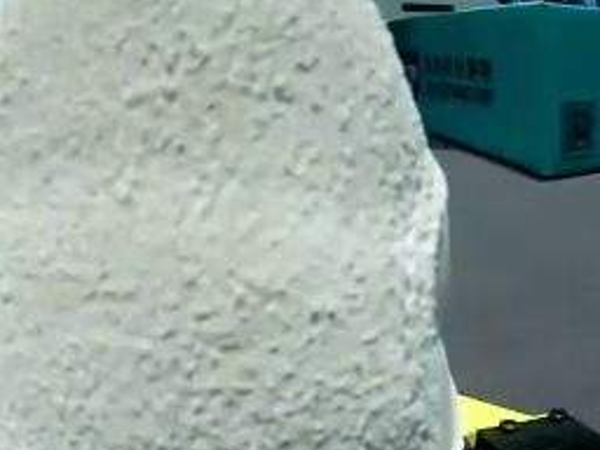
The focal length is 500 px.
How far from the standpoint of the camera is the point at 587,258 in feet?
0.77

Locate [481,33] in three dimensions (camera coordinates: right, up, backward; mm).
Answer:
(171, 173, -414)

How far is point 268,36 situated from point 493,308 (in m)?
0.19

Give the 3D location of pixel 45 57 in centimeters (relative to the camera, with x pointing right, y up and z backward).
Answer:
(-2.8, 1.9, -4.8)

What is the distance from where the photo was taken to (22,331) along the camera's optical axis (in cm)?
4.8

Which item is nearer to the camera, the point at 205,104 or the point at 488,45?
the point at 205,104

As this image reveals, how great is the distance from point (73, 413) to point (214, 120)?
35 mm

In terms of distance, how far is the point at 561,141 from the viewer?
357 mm

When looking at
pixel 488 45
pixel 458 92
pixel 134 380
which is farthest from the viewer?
pixel 458 92

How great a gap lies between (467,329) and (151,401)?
0.17 meters

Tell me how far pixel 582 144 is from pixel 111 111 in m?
0.41

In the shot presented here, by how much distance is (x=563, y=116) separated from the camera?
0.35 metres

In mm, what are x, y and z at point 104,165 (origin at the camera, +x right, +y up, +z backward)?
(-20, 6, -48)

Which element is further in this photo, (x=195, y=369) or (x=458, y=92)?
(x=458, y=92)

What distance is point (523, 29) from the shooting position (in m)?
0.35

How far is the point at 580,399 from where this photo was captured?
141 mm

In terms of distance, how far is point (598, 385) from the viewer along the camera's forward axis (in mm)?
145

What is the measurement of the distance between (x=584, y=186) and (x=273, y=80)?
0.38 m

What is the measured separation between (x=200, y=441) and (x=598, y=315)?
198mm

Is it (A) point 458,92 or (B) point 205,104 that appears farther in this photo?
(A) point 458,92

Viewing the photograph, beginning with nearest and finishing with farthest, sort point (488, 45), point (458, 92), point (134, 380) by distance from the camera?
point (134, 380) < point (488, 45) < point (458, 92)

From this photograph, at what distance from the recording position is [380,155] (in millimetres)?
53

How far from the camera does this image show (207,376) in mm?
47
